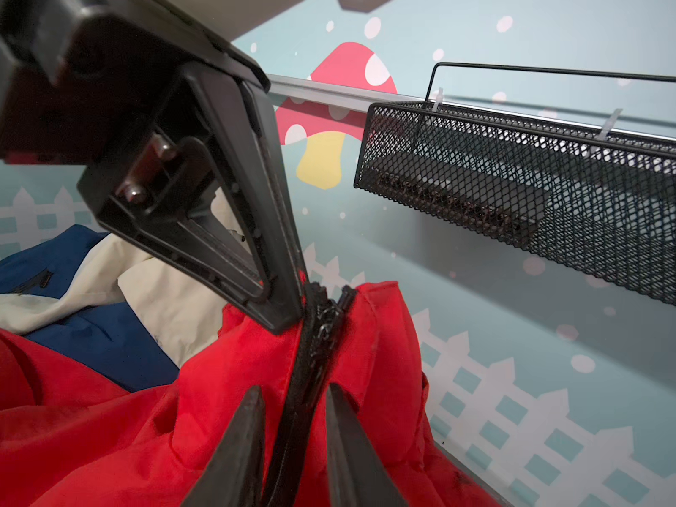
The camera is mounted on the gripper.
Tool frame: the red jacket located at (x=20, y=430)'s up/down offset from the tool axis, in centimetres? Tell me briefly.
11.8 cm down in the wrist view.
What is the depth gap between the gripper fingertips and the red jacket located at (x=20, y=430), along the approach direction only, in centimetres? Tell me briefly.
6.5 cm in the pointing direction.
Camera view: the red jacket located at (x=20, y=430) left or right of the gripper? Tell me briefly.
Left, I think.
